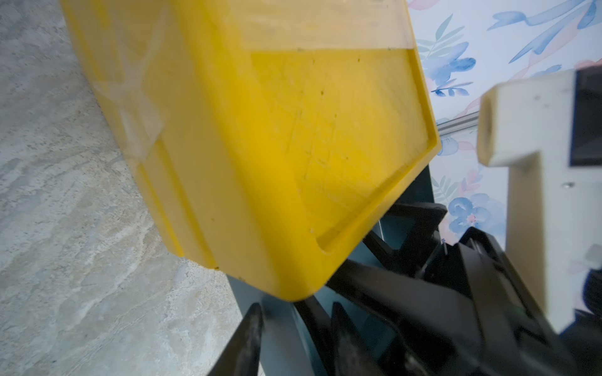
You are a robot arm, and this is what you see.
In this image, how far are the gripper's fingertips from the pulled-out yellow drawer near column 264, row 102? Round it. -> approx 8 cm
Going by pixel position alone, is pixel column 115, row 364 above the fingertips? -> no
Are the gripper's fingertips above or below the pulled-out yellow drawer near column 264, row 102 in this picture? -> below
